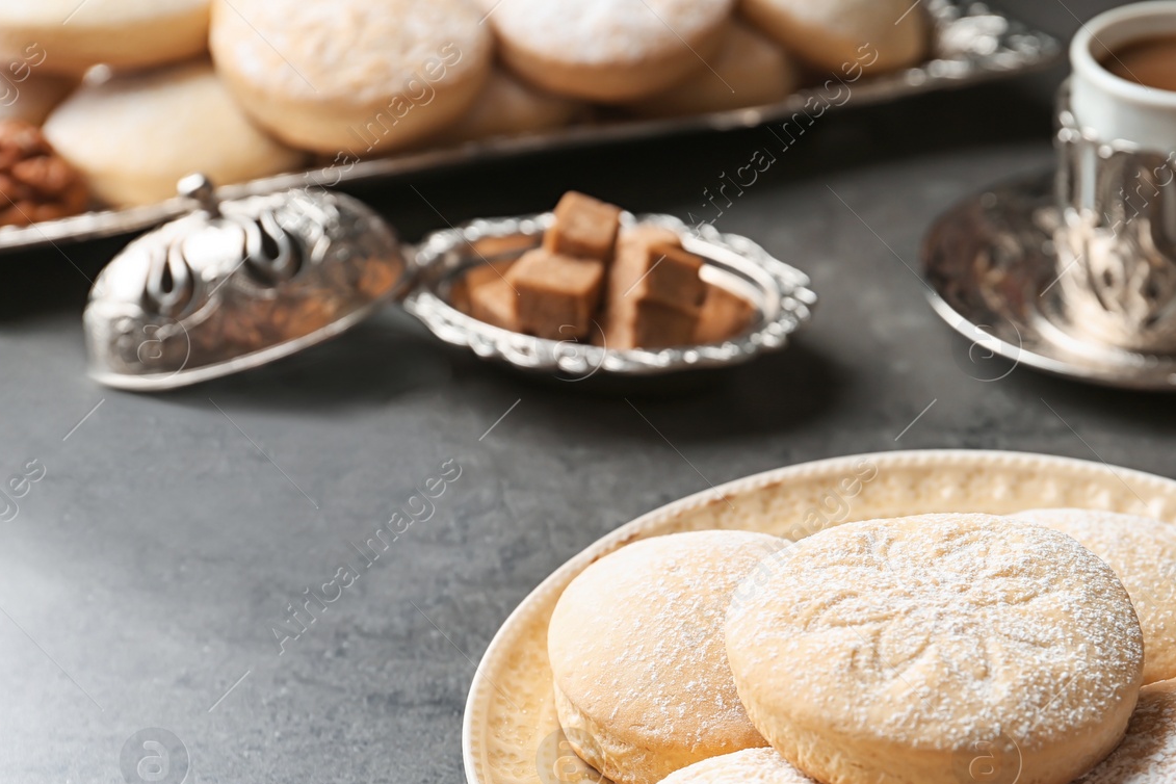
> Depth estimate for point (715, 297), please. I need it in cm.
60.0 cm
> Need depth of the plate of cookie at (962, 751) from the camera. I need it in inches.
15.8 in
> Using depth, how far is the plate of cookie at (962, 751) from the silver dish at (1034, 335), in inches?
8.6 in
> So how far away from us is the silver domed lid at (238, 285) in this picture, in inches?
23.1 in
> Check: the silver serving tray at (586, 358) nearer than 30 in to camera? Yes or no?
Yes
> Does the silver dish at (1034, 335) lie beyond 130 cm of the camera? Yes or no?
No
